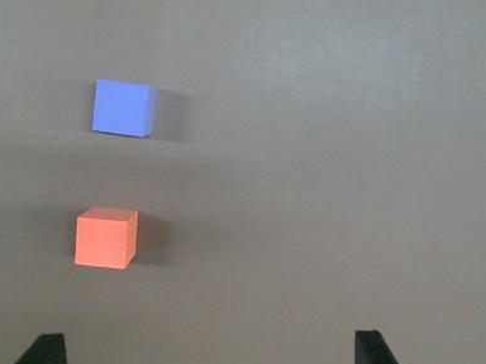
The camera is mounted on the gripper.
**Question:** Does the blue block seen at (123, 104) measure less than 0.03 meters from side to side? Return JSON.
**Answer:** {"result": false}

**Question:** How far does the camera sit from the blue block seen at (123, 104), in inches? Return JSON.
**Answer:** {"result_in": 22.6}

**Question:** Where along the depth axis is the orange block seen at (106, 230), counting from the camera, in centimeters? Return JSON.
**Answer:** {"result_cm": 59.2}

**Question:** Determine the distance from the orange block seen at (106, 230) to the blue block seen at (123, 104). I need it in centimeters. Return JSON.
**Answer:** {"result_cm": 15.4}

